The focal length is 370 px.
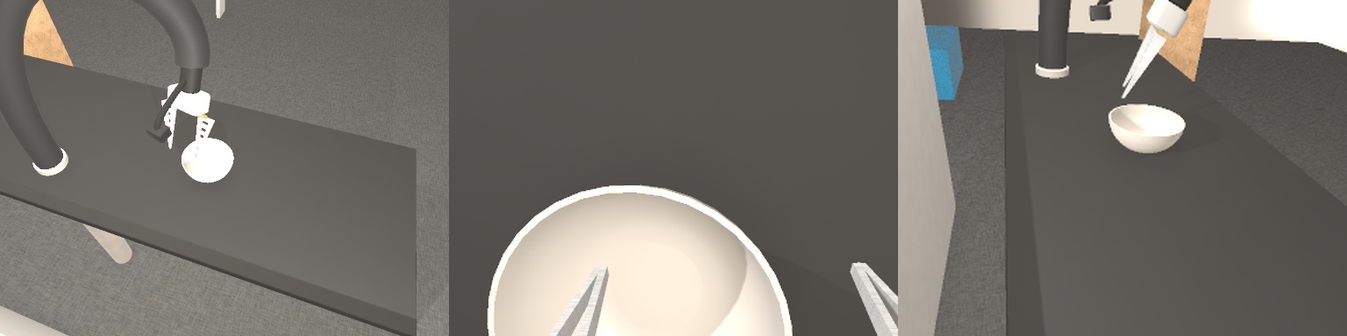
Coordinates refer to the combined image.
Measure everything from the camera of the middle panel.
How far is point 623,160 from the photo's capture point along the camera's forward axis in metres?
0.214

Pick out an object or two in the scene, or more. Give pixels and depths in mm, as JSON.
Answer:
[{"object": "bowl", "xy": [659, 320], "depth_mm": 219}]

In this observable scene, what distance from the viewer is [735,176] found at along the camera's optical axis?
0.674ft

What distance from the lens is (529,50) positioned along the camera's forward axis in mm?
214

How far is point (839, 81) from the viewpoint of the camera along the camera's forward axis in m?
0.191

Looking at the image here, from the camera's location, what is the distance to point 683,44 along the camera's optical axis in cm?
20.0

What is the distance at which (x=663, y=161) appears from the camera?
211 millimetres

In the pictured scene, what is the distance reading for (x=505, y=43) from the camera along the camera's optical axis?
0.216 metres

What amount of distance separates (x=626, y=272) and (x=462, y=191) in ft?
0.371

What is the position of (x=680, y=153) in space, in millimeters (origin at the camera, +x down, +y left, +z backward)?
(-8, -4, -208)

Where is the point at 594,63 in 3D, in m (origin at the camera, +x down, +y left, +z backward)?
(-0.058, 0.044, -0.209)

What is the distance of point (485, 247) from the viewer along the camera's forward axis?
0.235m
